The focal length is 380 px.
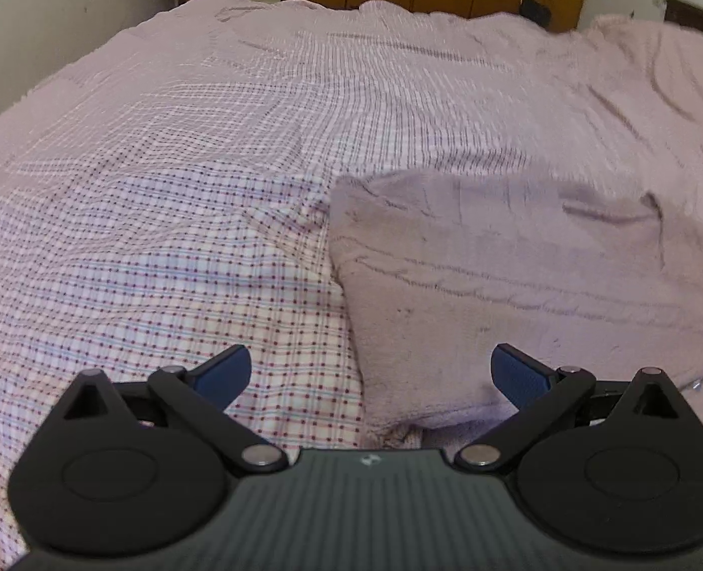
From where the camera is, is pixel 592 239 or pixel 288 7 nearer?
pixel 592 239

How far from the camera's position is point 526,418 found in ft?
0.23

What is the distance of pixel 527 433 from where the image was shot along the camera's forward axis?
6.7 centimetres

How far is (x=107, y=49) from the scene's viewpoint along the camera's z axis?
569mm

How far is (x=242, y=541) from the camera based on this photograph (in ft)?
0.15

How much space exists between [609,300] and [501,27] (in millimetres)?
1184

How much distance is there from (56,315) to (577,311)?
31.4cm

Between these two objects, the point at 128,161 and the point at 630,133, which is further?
the point at 630,133

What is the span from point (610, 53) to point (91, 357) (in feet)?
4.57

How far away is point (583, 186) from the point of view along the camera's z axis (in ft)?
1.00

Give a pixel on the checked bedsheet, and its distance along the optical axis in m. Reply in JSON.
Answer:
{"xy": [164, 227], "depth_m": 0.215}

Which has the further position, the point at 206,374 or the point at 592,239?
the point at 592,239

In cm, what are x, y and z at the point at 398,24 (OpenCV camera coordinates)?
(11.9, -70.9, 84.3)

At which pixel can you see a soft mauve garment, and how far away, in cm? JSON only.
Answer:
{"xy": [516, 278], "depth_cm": 22.3}

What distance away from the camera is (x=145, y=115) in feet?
1.08

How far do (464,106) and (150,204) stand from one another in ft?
1.25

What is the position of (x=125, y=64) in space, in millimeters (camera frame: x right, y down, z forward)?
(-397, -368, 477)

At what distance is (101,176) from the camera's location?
0.25 metres

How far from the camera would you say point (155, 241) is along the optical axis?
203mm

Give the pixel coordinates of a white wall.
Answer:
(38, 22)
